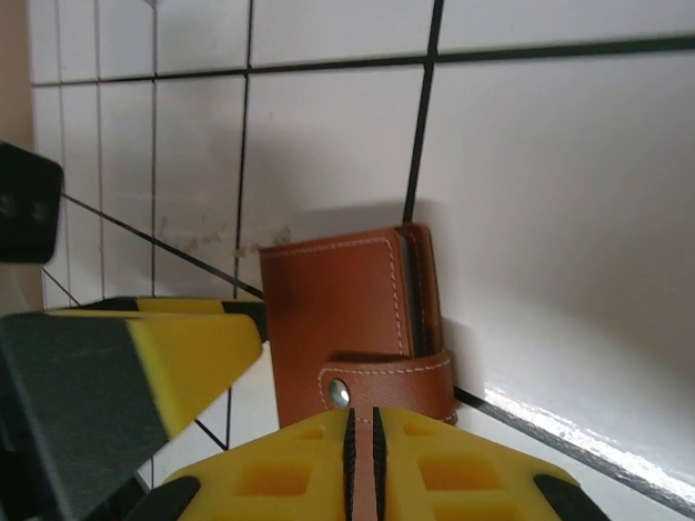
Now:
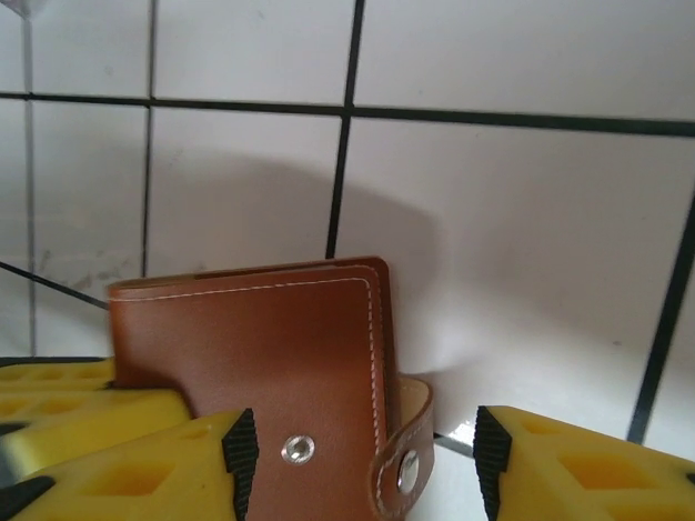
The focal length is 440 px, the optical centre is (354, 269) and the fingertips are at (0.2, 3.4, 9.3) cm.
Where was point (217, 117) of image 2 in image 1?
[304, 79]
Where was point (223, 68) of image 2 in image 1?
[312, 27]
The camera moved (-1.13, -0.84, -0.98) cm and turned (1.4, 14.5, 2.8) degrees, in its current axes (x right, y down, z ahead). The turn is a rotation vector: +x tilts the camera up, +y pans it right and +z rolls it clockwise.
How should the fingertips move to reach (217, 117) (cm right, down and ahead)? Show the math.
Match in image 1: (304, 79)
Lens distortion: small
With the camera's turn undone = (304, 79) rotated by (-1.4, -14.5, -2.8) degrees = (177, 85)
Disparity in x = 177 − 217 = -40 px
Pixels from centre = 177 − 354 = -177 px
Depth = (focal length × move right − pixels from centre × move ahead) ÷ disparity = (440 × (-1.13) − (-177) × (-0.98)) ÷ (-40) = (-497.2 − 173.46) ÷ (-40) = -670.66 ÷ (-40) = 16.8 cm
Right of the camera = (x − centre x) × depth ÷ focal length = (217 − 354) × 16.8 ÷ 440 = -5.2 cm
Down from the camera = (y − centre y) × depth ÷ focal length = (117 − 269) × 16.8 ÷ 440 = -5.8 cm
From the fingertips = (right, down, depth) − fingertips = (-5.2, -5.8, 16.8) − (0.2, 3.4, 9.3) = (-5.4, -9.2, 7.5) cm
Between the fingers? no
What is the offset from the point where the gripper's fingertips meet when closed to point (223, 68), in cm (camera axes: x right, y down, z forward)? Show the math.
Match in image 1: (312, 27)
Lens distortion: small
With the camera's turn undone = (312, 27) rotated by (-1.4, -14.5, -2.8) degrees = (183, 32)
Disparity in x = 183 − 223 = -40 px
Pixels from centre = 183 − 354 = -171 px
Depth = (focal length × move right − pixels from centre × move ahead) ÷ disparity = (440 × (-1.13) − (-171) × (-0.98)) ÷ (-40) = (-497.2 − 167.58) ÷ (-40) = -664.78 ÷ (-40) = 16.6 cm
Right of the camera = (x − centre x) × depth ÷ focal length = (223 − 354) × 16.6 ÷ 440 = -4.9 cm
Down from the camera = (y − centre y) × depth ÷ focal length = (68 − 269) × 16.6 ÷ 440 = -7.6 cm
From the fingertips = (right, down, depth) − fingertips = (-4.9, -7.6, 16.6) − (0.2, 3.4, 9.3) = (-5.1, -11.0, 7.3) cm
Between the fingers? no
